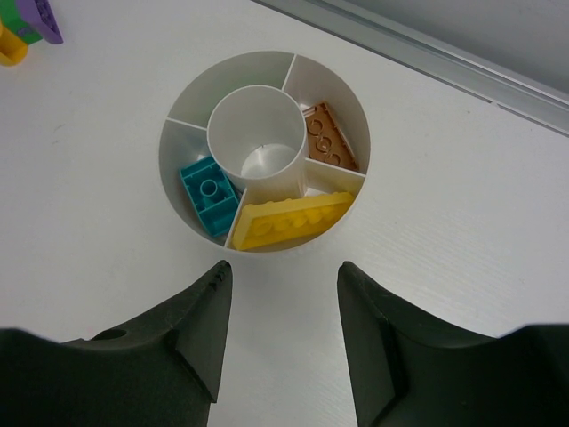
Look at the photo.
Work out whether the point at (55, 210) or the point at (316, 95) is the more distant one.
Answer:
point at (55, 210)
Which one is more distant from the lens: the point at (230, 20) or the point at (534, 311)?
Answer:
point at (230, 20)
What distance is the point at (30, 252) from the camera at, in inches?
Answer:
13.1
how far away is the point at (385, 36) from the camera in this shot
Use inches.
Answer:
14.4
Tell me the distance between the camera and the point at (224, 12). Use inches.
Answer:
14.5
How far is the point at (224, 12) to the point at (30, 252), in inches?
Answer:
12.2
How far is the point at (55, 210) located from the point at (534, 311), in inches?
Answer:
17.6
